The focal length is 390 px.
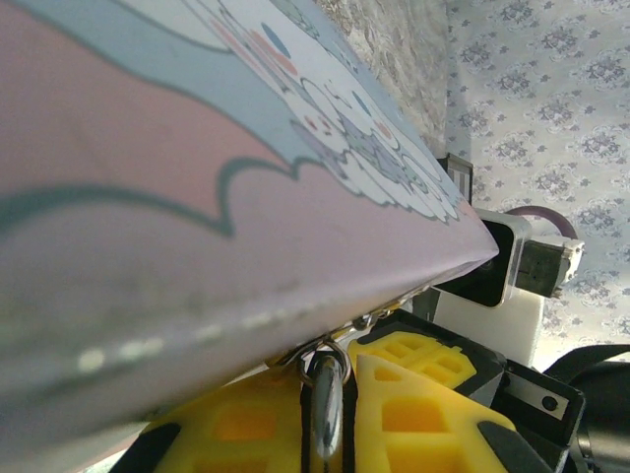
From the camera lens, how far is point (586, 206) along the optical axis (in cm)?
62.1

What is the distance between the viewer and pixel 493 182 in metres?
0.69

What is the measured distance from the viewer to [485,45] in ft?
2.23

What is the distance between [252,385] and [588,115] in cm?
73.2

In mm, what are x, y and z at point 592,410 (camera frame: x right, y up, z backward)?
(145, -92, -203)

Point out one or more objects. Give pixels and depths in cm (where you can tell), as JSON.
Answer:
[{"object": "pastel tin", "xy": [197, 197]}, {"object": "padlock", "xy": [328, 414], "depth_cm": 6.2}]

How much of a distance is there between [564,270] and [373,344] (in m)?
0.10

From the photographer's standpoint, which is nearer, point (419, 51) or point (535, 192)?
point (419, 51)

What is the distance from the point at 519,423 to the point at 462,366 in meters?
0.05

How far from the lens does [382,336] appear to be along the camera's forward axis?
0.17 meters

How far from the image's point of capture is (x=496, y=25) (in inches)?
26.35

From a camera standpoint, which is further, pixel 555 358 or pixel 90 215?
pixel 555 358

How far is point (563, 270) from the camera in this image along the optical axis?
176 millimetres

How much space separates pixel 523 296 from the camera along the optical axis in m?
0.18

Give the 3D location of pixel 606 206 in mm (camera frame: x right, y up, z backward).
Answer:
(456, 49, -607)

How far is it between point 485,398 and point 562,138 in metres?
0.63

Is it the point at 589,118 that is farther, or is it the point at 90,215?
the point at 589,118

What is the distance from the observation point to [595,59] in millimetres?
602
